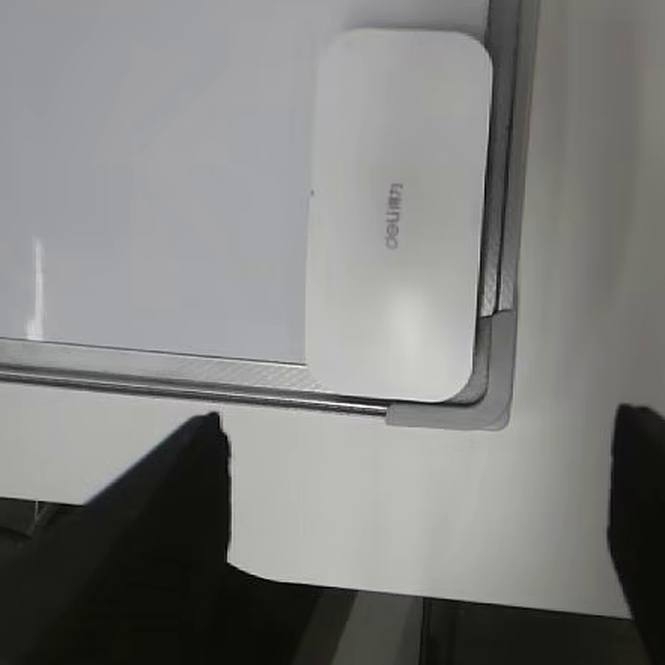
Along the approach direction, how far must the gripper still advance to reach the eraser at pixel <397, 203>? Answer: 6.8 inches
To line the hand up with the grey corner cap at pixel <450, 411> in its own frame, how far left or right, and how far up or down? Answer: Right by 0.6 inches, then down by 3.4 inches
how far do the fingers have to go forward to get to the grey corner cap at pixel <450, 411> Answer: 5.9 inches
